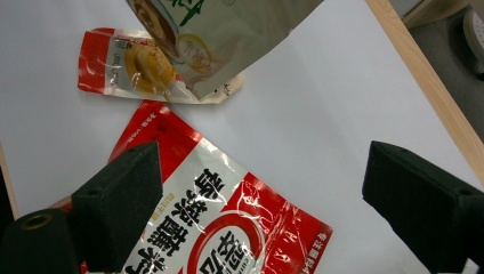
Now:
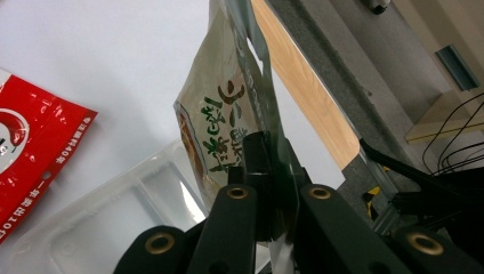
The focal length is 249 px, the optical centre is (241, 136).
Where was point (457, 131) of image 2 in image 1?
out of view
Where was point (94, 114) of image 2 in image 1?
[329, 231]
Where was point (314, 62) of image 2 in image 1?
hidden
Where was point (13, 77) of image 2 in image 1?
[250, 175]
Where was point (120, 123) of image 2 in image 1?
[340, 237]
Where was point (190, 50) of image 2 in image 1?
hidden
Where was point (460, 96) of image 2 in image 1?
out of view
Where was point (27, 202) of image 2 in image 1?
out of view
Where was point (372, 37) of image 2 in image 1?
[477, 105]
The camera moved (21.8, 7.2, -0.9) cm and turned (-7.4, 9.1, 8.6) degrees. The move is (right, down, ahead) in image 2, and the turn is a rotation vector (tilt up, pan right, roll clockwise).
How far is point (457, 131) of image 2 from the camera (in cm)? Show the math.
Match in image 1: out of view, so can't triangulate
Estimated depth: about 113.3 cm
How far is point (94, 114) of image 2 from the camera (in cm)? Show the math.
Match in image 1: (329, 231)
Lens distortion: small
With the camera's turn undone = (329, 231) rotated by (7.4, -9.1, -8.6) degrees = (294, 182)
Parallax in x = 294 - 94 = 200 px
Pixels from centre = 294 - 241 = 53 px
Depth = (focal length * move right - pixels from centre * move ahead) / parallax = (249 * 21.8 - 53 * (-0.9)) / 200 = (5428.2 - (-47.7)) / 200 = 5475.9 / 200 = 27.4 cm
